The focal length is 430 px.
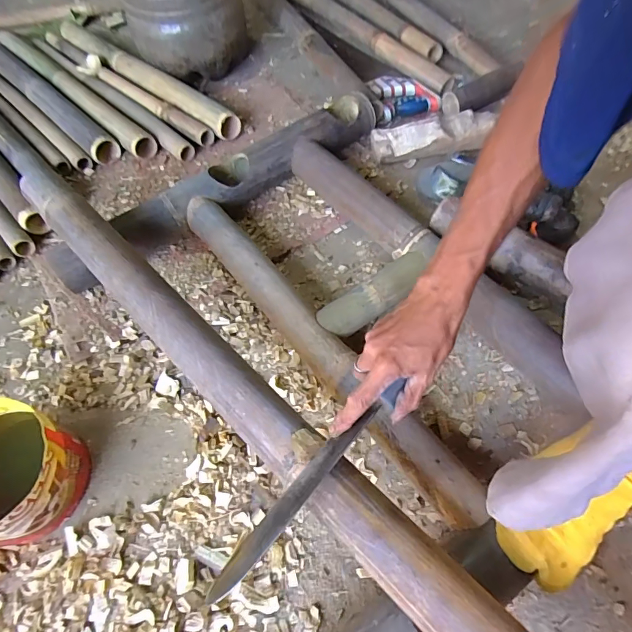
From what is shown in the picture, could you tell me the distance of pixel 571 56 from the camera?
284 mm

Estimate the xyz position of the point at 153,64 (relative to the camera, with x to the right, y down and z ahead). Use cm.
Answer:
(-34.0, -52.5, 91.1)

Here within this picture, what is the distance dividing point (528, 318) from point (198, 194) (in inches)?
19.83

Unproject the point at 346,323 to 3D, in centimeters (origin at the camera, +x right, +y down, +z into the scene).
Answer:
(4.0, 1.0, 55.9)

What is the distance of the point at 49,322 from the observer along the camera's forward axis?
2.130 feet

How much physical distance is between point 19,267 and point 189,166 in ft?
1.10

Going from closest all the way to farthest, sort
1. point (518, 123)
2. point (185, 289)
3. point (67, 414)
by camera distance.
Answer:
point (518, 123) → point (67, 414) → point (185, 289)

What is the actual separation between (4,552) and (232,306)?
0.40m

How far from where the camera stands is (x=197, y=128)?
0.80 m

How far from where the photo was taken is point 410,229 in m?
0.61

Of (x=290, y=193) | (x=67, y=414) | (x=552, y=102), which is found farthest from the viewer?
(x=290, y=193)

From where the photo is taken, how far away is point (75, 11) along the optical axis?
118.0cm

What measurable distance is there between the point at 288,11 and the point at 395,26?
0.909ft

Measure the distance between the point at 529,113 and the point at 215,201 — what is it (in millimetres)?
469

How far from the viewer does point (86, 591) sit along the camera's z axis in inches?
18.20

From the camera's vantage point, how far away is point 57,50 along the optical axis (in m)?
1.03

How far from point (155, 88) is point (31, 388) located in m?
0.64

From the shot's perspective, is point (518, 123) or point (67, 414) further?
point (67, 414)

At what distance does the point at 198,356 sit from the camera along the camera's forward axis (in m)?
0.45

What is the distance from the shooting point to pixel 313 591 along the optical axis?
1.501 feet

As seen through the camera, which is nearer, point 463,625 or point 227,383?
point 463,625

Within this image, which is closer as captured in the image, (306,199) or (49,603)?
(49,603)

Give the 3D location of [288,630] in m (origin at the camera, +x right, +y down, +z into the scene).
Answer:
(-0.029, 0.327, 0.439)
